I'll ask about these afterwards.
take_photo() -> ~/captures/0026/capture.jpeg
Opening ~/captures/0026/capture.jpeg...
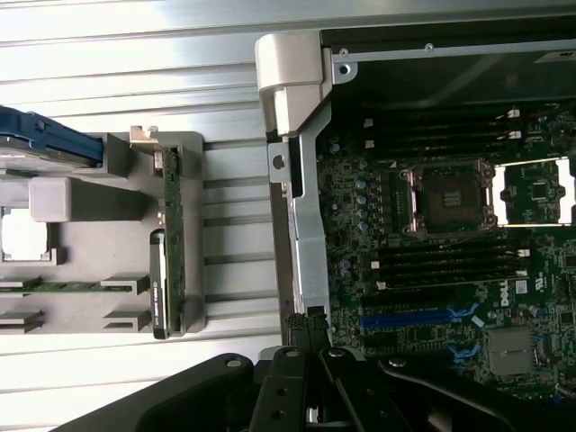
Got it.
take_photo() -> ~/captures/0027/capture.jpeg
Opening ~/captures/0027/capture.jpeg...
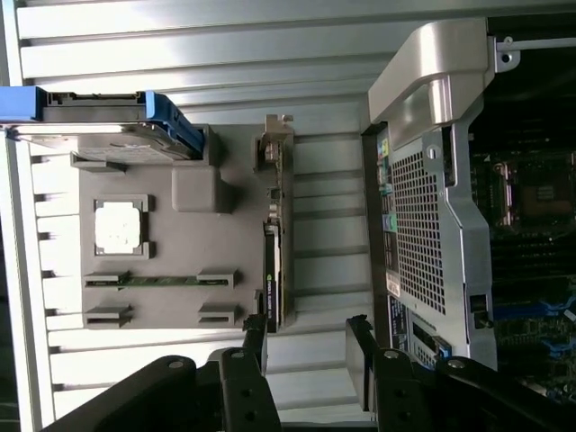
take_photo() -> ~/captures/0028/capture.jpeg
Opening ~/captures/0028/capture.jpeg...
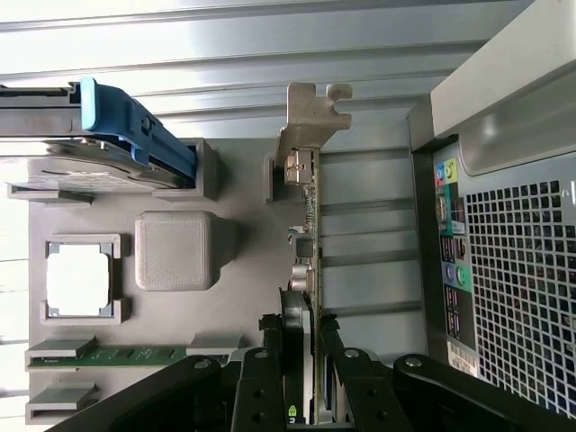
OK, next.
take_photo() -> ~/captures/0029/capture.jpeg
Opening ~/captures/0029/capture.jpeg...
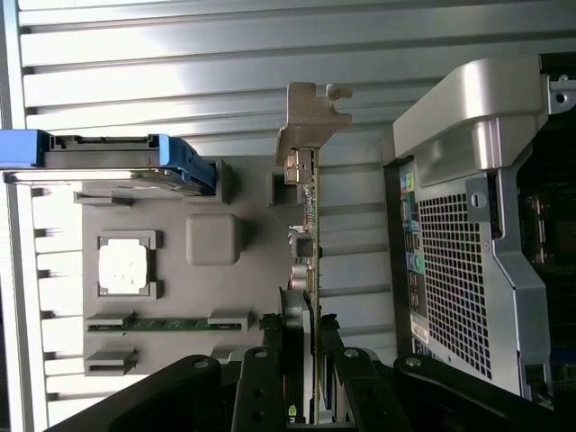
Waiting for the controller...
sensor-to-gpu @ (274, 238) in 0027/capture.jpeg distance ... 28.7 cm
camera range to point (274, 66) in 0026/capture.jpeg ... 20.2 cm
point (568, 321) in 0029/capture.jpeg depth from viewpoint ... 32.4 cm
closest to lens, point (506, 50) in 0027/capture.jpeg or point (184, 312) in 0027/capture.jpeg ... Point (506, 50) in 0027/capture.jpeg
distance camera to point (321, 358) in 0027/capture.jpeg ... 36.9 cm
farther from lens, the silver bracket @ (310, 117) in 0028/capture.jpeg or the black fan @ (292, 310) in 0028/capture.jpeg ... The black fan
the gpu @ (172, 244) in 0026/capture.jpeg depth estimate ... 30.2 cm
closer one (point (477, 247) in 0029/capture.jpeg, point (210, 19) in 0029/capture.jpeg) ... Point (477, 247) in 0029/capture.jpeg
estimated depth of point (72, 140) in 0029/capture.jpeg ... 18.9 cm
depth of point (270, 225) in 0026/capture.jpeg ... 37.0 cm
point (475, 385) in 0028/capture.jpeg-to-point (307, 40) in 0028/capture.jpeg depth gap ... 18.3 cm
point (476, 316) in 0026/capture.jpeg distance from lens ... 35.8 cm
